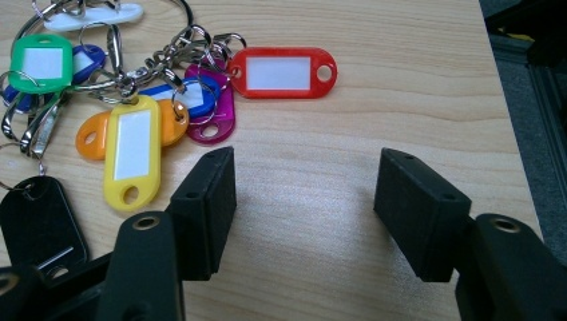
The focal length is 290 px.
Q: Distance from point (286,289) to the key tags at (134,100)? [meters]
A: 0.093 meters
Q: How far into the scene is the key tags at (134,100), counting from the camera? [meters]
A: 0.116 meters
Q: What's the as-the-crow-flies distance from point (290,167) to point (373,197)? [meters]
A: 0.034 meters
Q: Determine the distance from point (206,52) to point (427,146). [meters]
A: 0.100 meters
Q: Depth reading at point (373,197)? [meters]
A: 0.113 meters
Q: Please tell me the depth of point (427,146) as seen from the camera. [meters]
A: 0.123 meters
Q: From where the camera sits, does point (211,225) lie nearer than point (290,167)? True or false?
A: true
